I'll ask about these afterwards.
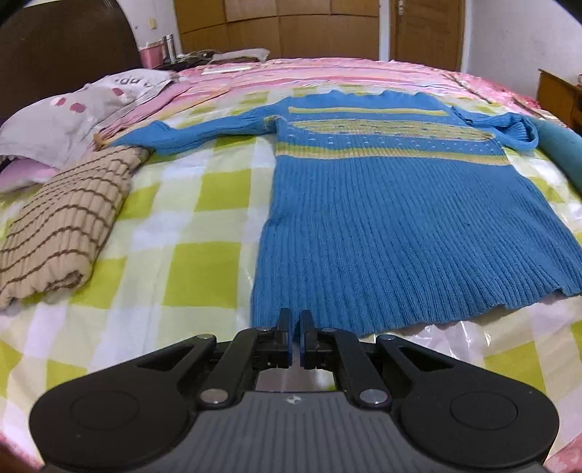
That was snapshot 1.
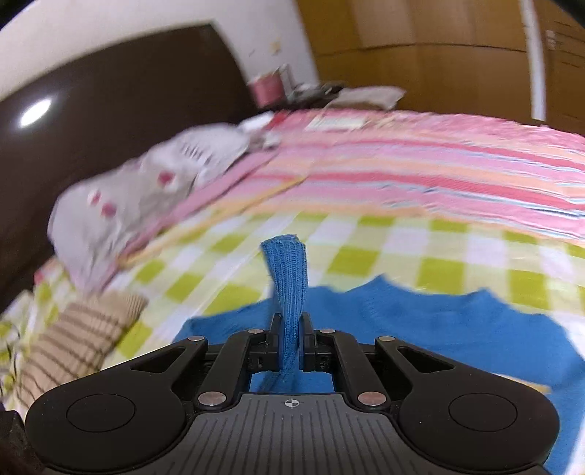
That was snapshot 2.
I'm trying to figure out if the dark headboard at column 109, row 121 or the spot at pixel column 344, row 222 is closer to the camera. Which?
spot at pixel column 344, row 222
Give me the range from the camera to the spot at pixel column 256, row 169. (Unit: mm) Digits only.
717
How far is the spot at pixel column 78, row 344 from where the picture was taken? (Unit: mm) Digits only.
282
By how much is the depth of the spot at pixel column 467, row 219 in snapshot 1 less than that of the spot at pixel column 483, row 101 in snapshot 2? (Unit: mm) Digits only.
1091
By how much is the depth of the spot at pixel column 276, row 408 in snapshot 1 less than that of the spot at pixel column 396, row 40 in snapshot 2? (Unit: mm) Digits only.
1279
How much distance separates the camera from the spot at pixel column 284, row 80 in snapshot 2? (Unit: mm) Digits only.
1201
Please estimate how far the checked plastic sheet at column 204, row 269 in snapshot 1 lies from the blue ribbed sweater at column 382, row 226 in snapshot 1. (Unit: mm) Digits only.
140
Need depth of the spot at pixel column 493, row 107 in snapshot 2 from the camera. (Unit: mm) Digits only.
1281
